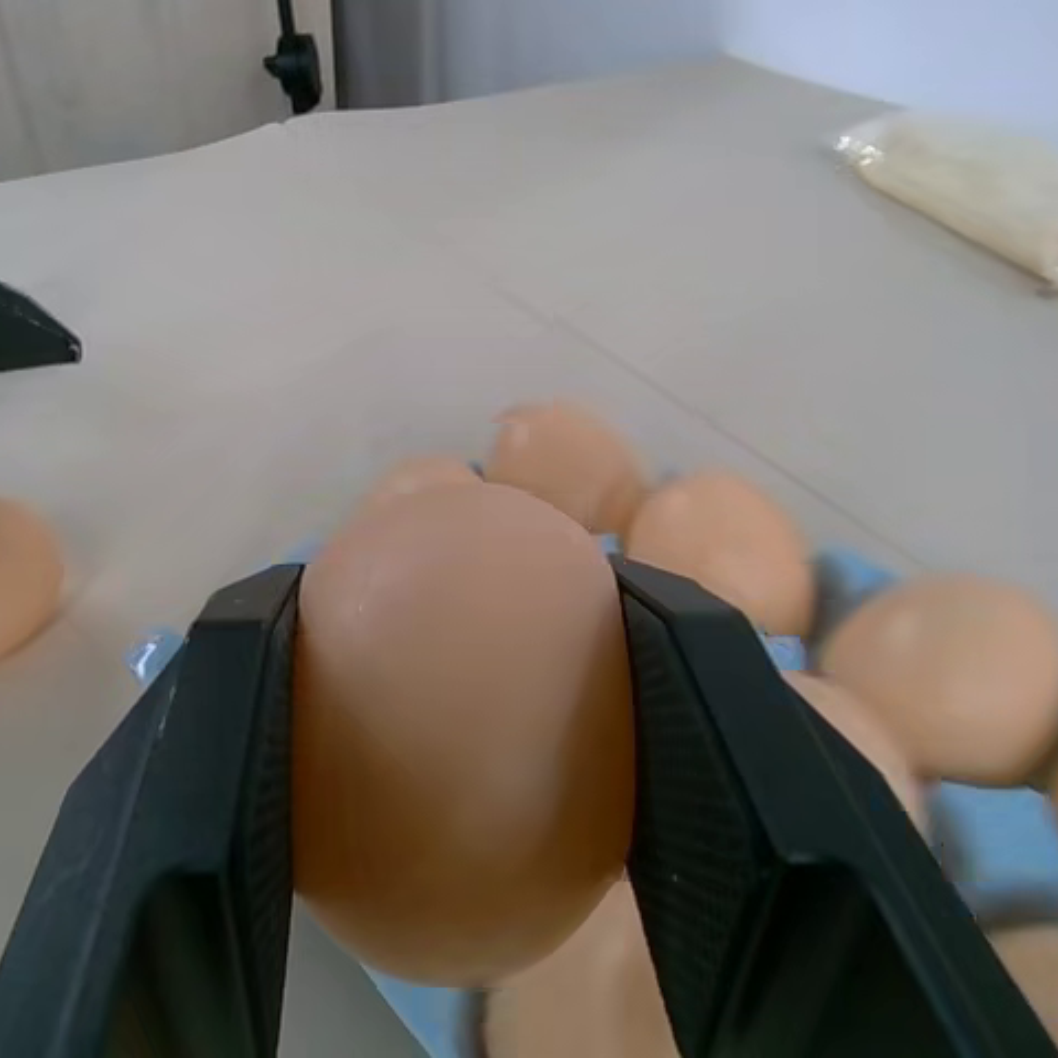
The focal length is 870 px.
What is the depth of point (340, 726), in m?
0.078
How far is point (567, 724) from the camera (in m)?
0.077
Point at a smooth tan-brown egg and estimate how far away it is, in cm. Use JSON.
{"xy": [463, 754], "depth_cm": 7.5}
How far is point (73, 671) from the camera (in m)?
0.227
